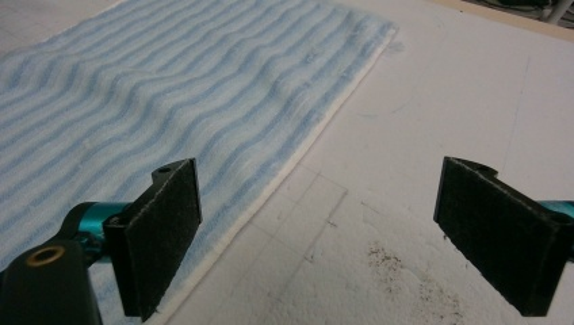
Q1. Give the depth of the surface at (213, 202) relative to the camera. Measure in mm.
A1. About 164 mm

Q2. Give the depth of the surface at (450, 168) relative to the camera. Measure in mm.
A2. About 91 mm

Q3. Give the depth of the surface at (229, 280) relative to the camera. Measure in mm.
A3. About 141 mm

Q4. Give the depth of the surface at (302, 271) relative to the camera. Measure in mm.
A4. About 144 mm

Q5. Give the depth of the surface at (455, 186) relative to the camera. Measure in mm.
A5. About 89 mm

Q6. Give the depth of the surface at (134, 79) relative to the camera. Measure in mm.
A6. About 226 mm

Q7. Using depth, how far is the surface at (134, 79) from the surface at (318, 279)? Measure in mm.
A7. About 198 mm

